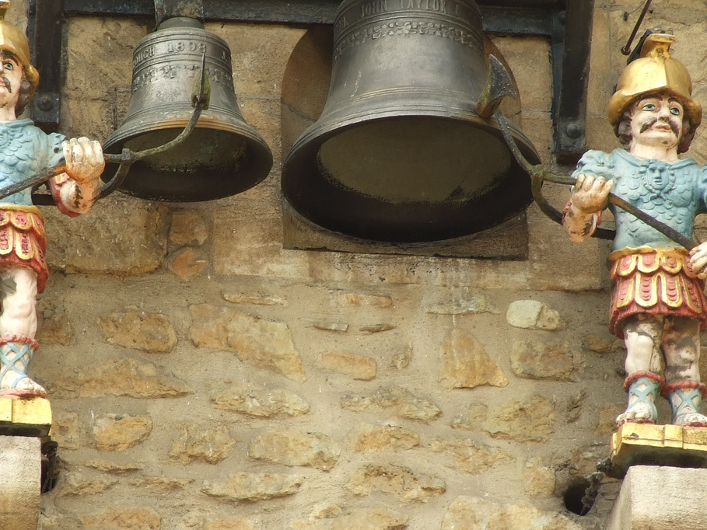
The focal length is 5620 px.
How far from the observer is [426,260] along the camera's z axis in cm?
1486

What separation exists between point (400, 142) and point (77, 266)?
0.90m

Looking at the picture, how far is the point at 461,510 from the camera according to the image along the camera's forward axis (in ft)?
46.6

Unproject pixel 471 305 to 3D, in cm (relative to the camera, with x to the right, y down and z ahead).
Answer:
(31, 11, 1476)

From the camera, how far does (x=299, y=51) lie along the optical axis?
1536 centimetres

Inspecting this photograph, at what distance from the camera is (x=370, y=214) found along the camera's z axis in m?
14.8

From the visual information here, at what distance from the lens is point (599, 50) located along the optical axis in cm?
1550

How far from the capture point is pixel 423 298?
14.8 m

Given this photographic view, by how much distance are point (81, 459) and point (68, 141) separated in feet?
2.92

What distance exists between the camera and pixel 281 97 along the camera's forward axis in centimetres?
1523

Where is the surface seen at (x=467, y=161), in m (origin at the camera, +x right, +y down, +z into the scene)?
(0.30, -0.27, 14.60)

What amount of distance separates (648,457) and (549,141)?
5.90 ft

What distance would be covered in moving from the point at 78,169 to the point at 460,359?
59.5 inches

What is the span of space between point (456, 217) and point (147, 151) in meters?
1.37

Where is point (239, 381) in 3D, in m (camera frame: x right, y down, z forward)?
(-0.29, 0.30, 14.42)

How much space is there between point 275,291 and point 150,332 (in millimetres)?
399

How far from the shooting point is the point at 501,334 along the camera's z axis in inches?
579

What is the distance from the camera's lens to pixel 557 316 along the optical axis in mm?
14805
